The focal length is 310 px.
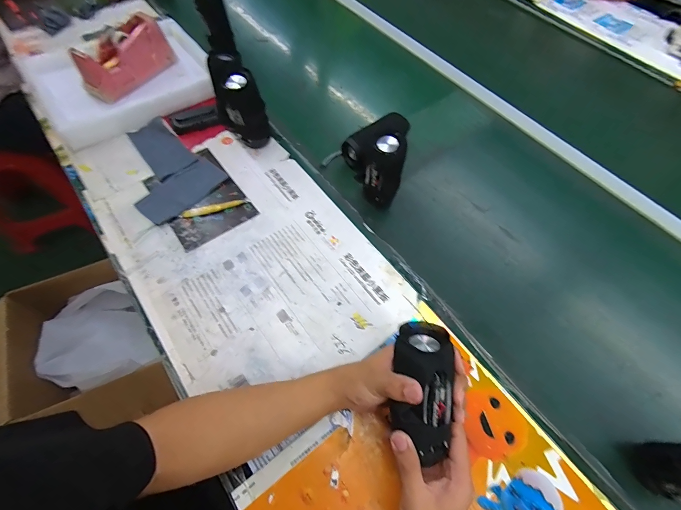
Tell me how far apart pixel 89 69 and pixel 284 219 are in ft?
1.740

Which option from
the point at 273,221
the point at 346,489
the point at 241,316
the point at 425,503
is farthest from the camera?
the point at 273,221

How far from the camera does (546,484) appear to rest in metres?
0.410

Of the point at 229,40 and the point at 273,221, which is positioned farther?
the point at 229,40

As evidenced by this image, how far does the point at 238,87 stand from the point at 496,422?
0.683 m

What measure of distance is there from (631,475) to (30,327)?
139.9 cm

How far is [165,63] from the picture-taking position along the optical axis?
0.777 meters

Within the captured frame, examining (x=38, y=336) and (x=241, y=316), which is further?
(x=38, y=336)

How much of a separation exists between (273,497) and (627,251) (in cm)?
76.5

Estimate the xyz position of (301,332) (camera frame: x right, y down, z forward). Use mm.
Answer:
(-61, 121, 493)

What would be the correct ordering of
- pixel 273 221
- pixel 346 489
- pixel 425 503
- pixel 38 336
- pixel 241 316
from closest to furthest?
pixel 425 503, pixel 346 489, pixel 241 316, pixel 273 221, pixel 38 336

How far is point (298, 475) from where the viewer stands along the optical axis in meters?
0.403

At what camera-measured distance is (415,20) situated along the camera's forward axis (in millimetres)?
1466

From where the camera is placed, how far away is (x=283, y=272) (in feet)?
1.773

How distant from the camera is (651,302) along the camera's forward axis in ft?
2.017

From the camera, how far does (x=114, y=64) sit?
67.5 cm

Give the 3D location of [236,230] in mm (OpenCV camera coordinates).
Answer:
(-190, -45, 576)

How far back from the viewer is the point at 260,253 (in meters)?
0.559

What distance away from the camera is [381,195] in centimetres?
59.0

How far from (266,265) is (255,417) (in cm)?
25.1

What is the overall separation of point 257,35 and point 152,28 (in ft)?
0.901

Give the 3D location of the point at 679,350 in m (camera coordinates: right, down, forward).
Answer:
(0.632, 0.179, 0.586)

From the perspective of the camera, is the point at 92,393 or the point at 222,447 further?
the point at 92,393
